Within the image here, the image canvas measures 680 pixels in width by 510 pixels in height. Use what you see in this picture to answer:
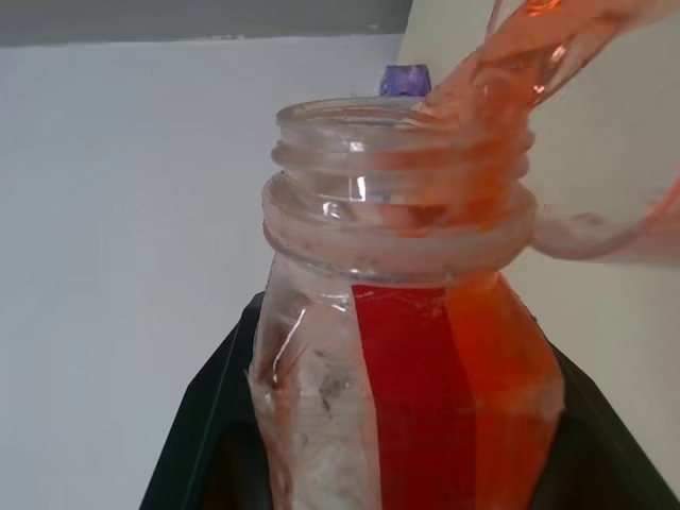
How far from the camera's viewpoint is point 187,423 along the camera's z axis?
6.3cm

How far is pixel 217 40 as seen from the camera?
764 mm

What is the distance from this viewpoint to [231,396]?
0.212 feet

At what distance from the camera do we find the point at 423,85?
598mm

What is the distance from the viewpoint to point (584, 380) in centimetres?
7.4

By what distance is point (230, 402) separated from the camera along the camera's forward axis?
0.064 m

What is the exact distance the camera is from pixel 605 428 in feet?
0.213

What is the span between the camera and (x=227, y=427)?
6.1 centimetres
